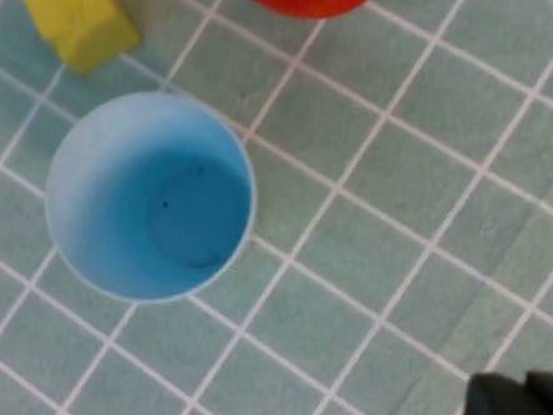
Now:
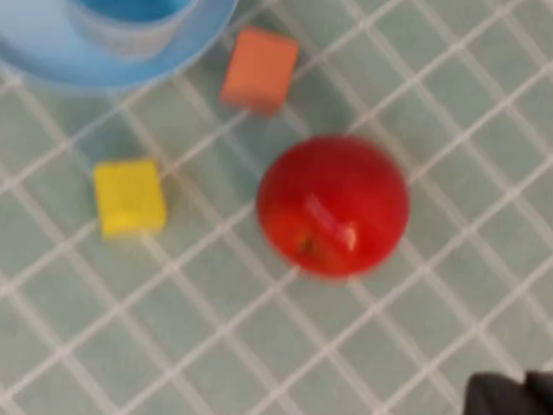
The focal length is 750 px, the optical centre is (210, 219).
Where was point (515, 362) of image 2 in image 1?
out of view
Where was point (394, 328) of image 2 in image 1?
[464, 53]
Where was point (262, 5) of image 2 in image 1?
out of view
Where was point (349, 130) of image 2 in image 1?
out of view
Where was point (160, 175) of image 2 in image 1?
out of view
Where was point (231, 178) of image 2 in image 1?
out of view
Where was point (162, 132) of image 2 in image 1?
out of view
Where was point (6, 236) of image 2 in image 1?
out of view
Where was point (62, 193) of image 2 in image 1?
[22, 42]
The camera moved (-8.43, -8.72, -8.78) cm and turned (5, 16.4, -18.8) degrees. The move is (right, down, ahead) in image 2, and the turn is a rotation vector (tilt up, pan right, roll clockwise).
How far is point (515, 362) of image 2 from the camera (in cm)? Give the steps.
Same point in image 1: out of view, so can't triangulate
Depth by eye ≈ 46.8 cm
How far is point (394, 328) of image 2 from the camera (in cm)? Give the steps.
Same point in image 1: (464, 53)
Lens distortion: small
Corrected for the turn = (464, 53) rotated by (-5, -16.4, 18.8) degrees = (268, 178)
Disparity in y = 178 - 328 = -150 px
Pixels from centre = 178 - 219 = -41 px
Depth = (focal length * move down - pixels from centre * move ahead) / disparity = (750 * (-8.72) - (-41) * (-8.78)) / (-150) = (-6540 - 359.98) / (-150) = -6899.98 / (-150) = 46.0 cm
